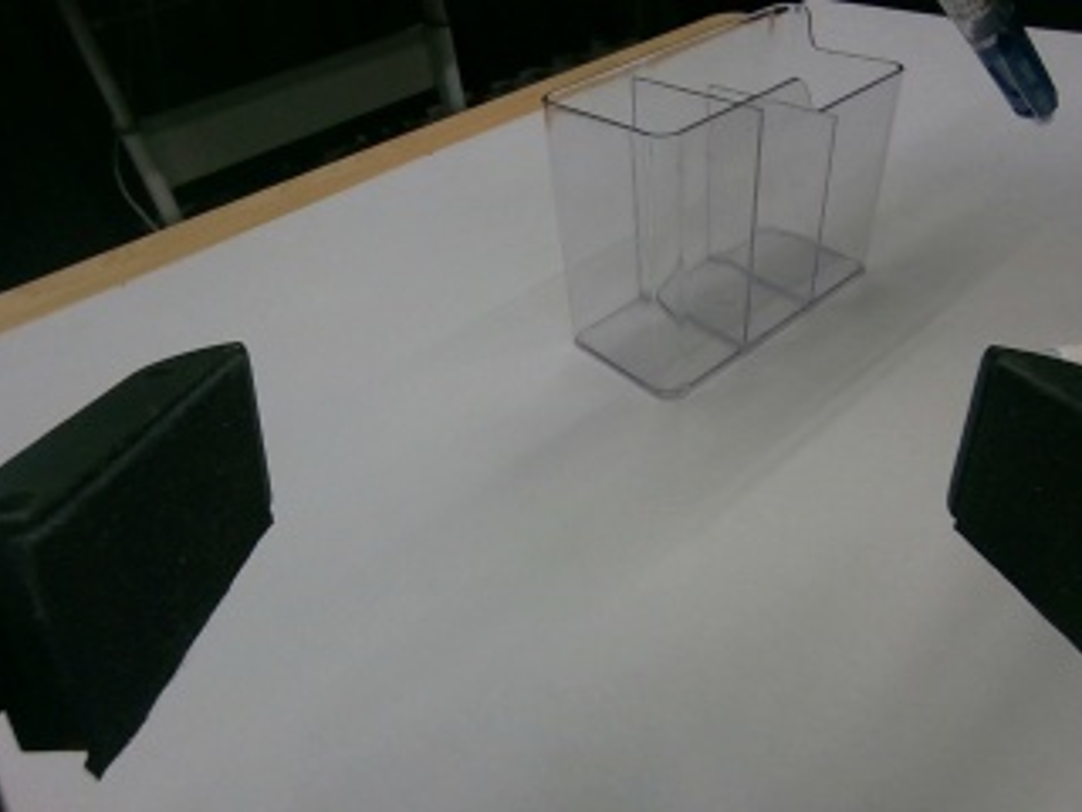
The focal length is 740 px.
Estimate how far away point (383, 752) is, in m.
0.193
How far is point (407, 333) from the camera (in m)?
0.337
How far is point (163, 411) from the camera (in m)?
0.074
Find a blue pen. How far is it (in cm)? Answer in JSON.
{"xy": [1029, 76], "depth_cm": 19.2}
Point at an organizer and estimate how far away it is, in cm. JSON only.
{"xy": [715, 143], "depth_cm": 22.4}
